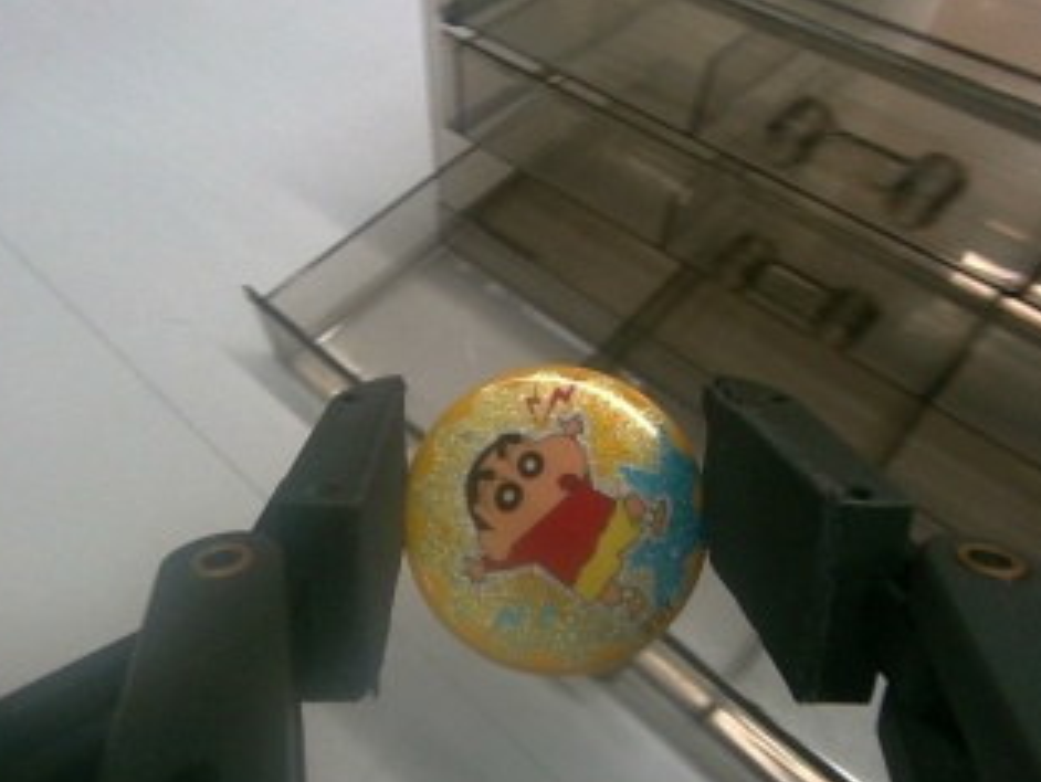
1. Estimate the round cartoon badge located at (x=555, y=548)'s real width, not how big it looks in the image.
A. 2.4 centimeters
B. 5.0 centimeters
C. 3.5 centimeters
C
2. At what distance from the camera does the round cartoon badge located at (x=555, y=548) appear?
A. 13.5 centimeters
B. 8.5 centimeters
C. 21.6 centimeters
B
